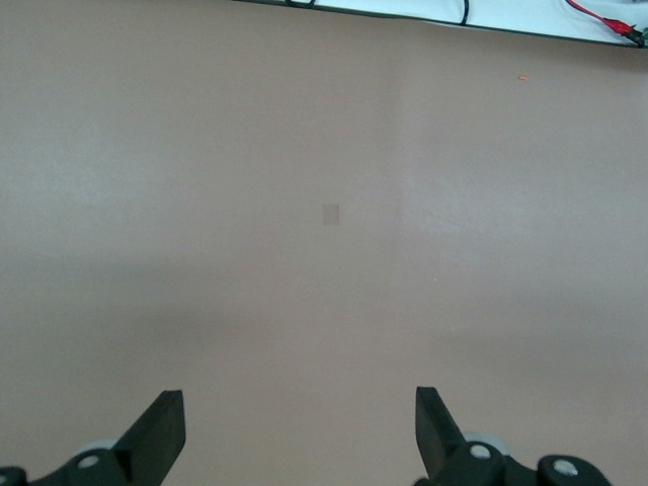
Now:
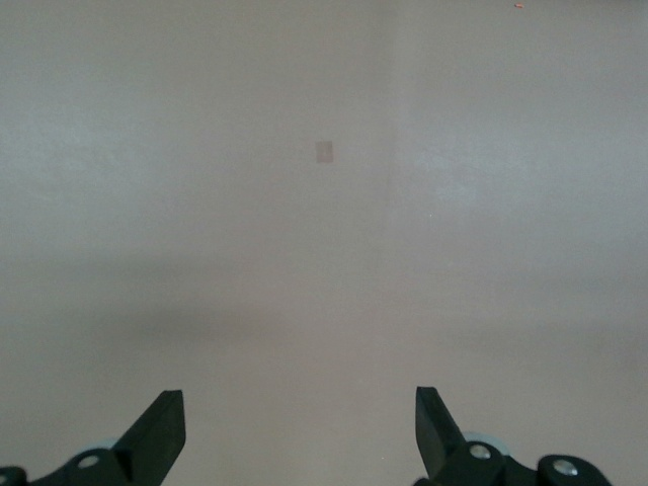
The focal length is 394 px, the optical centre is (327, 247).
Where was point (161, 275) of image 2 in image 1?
[164, 334]
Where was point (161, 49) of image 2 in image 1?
[174, 112]
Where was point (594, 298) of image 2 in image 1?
[598, 363]
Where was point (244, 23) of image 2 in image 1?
[256, 90]
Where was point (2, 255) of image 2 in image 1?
[5, 311]
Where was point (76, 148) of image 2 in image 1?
[85, 206]
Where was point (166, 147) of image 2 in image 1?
[174, 207]
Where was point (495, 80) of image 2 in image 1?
[499, 148]
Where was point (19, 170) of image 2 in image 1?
[28, 227]
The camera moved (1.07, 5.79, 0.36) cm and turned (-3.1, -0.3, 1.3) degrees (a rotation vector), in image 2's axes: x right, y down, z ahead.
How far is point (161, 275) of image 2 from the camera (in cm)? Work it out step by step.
Same point in image 1: (164, 334)
Lens distortion: small
Without the rotation = (164, 334) rotated by (3.1, 0.3, -1.3) degrees = (170, 315)
Parallax in y = 315 - 275 = 40 px
Pixels from centre = 315 - 247 = 68 px
Depth = (focal length * move down - pixels from centre * move ahead) / parallax = (394 * 5.79 - 68 * 0.36) / 40 = (2281.26 - 24.48) / 40 = 2256.78 / 40 = 56.4 cm
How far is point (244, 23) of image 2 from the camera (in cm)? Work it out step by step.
Same point in image 1: (256, 90)
Lens distortion: small
Without the rotation = (256, 90) rotated by (3.1, 0.3, -1.3) degrees = (253, 67)
Parallax in y = 67 - 23 = 44 px
Pixels from centre = 67 - 247 = -180 px
Depth = (focal length * move down - pixels from centre * move ahead) / parallax = (394 * 5.79 - (-180) * 0.36) / 44 = (2281.26 - (-64.8)) / 44 = 2346.06 / 44 = 53.3 cm
